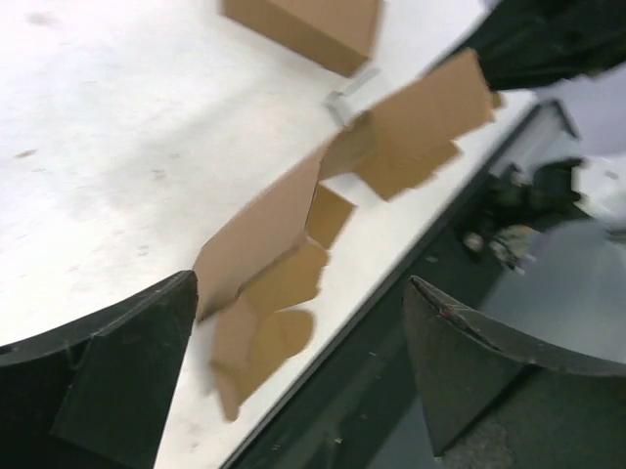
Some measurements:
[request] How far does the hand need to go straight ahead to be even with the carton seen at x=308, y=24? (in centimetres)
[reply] 37.8 centimetres.
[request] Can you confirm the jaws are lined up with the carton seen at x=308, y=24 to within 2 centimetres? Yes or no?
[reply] No.
